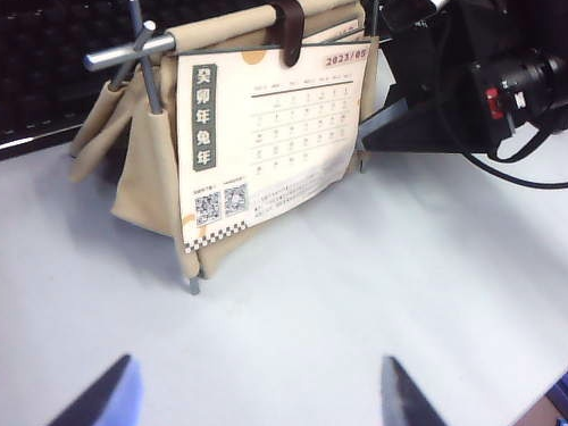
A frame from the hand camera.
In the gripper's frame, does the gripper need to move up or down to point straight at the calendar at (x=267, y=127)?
down
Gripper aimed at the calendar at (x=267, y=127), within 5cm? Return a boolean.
false
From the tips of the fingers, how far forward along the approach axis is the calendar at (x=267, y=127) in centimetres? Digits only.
22.3
